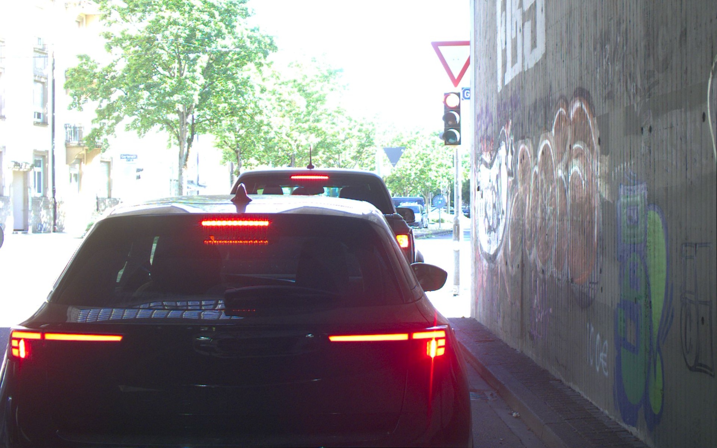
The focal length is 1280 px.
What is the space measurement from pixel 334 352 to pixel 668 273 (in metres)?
3.34

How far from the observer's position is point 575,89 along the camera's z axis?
9.84 metres

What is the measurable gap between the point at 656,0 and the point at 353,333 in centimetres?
379

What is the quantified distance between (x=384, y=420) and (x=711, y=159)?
2.71 m

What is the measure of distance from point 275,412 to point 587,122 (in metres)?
5.62

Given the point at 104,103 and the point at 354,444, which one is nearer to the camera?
the point at 354,444

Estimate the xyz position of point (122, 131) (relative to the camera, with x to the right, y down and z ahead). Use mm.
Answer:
(-10413, -3889, 57040)

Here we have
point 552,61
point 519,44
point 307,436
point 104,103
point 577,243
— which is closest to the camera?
point 307,436

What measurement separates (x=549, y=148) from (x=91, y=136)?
181 ft

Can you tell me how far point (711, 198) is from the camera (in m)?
6.32

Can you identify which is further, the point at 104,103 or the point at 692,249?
the point at 104,103

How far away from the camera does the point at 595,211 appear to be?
9.17m

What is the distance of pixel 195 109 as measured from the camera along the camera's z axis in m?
57.7

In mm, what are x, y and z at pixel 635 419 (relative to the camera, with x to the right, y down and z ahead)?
(1719, 1225, 7891)

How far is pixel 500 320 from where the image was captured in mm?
14141

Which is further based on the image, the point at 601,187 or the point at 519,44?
the point at 519,44

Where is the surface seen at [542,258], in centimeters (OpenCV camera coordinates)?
(166, 34, 1139)

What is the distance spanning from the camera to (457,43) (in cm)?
1963

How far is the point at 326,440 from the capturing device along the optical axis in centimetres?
423

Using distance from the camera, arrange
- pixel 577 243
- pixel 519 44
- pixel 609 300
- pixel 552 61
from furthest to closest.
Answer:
pixel 519 44 → pixel 552 61 → pixel 577 243 → pixel 609 300

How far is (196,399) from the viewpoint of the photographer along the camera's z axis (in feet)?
14.2

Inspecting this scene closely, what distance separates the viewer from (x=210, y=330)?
4395mm

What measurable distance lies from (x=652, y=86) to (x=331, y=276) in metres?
3.50
